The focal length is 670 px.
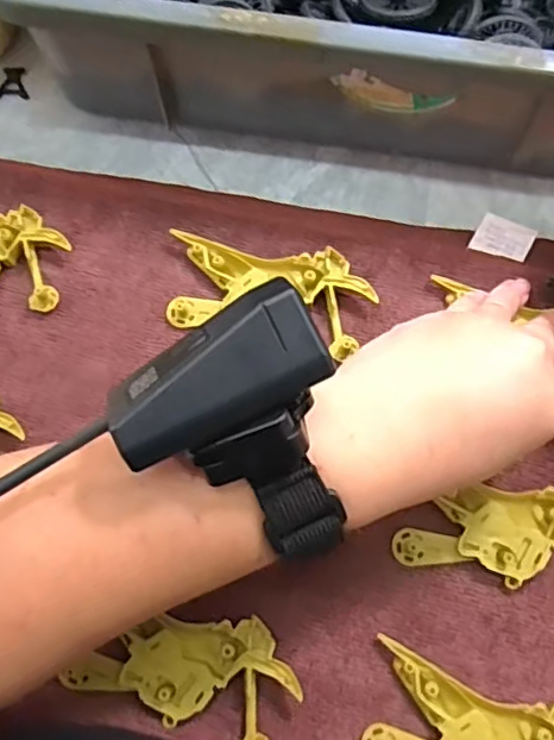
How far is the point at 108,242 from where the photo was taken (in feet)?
1.160

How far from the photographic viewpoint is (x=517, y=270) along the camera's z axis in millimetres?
347

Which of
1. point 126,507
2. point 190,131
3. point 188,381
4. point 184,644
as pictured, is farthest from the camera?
point 190,131

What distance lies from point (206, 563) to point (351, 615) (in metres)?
0.107

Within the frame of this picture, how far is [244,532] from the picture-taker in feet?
0.736

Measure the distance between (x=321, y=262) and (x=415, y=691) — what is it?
0.660ft

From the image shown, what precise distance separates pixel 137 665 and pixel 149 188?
240 mm

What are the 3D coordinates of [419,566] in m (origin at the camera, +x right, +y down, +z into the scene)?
(0.064, 0.089, 0.308)

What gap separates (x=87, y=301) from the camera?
0.347 metres

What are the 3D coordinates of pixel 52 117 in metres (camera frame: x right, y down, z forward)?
(-0.130, -0.147, 0.381)

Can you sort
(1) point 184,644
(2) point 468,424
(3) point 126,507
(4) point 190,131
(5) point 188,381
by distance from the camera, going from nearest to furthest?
(5) point 188,381, (3) point 126,507, (2) point 468,424, (1) point 184,644, (4) point 190,131

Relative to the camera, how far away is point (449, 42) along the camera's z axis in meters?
0.276

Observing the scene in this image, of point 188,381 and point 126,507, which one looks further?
point 126,507

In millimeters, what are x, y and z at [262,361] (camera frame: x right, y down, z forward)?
(-5, -3, 199)

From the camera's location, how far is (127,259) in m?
0.351

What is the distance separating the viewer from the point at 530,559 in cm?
30.3

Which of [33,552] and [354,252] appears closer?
[33,552]

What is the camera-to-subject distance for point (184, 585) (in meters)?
0.230

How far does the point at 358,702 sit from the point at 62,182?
298mm

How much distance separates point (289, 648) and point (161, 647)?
5.6 centimetres

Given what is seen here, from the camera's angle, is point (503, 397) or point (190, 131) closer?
point (503, 397)

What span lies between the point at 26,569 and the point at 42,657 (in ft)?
0.106

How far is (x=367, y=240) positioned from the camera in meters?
0.354
